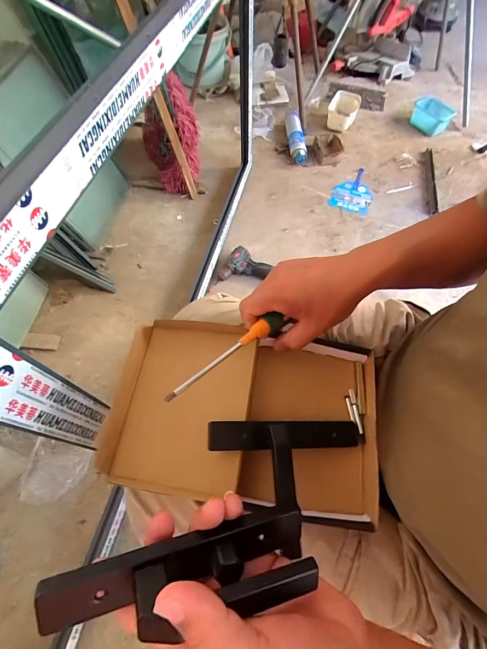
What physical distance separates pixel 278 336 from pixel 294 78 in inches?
85.48

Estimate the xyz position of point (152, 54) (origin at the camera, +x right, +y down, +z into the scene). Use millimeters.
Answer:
(-139, -412, 474)

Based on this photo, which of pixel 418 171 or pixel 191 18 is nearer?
pixel 191 18

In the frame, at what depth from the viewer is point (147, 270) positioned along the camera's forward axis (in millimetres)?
1114

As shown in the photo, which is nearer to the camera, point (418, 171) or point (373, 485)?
point (373, 485)

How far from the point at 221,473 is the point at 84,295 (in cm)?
92.6

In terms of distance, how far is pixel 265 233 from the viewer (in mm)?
1216

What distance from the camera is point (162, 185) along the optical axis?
1288 millimetres

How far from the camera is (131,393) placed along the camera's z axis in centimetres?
37.8

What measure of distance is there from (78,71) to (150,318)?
1.008 m

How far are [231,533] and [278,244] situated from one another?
3.553 feet

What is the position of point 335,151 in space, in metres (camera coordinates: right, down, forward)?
(0.428, -0.801, 1.441)

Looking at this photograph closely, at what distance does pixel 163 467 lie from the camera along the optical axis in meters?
0.338

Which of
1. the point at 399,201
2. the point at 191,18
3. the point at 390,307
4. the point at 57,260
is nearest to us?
the point at 390,307

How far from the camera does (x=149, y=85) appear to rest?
19.01 inches

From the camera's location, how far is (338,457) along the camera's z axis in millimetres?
370

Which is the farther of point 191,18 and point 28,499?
point 28,499

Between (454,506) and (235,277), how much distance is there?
913mm

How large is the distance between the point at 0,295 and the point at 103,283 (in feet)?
2.641

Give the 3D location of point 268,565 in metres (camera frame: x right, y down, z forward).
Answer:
(0.019, 0.180, 0.233)

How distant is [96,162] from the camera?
1.318ft

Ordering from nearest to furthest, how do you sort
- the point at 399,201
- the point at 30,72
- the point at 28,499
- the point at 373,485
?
the point at 373,485 < the point at 28,499 < the point at 30,72 < the point at 399,201

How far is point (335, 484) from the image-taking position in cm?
35.7
